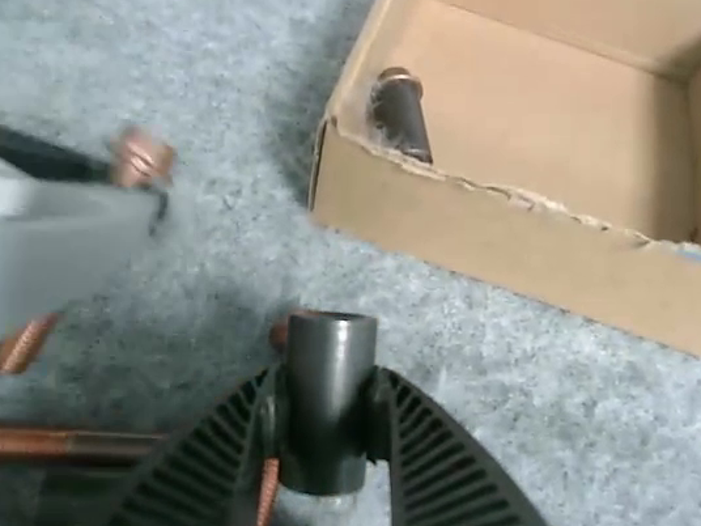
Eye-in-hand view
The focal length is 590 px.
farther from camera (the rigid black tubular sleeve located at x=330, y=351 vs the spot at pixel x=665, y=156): the spot at pixel x=665, y=156
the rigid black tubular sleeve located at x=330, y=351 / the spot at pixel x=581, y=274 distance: 0.11 m
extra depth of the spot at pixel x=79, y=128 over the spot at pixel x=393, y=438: 0.12 m
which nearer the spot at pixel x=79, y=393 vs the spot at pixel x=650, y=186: the spot at pixel x=79, y=393
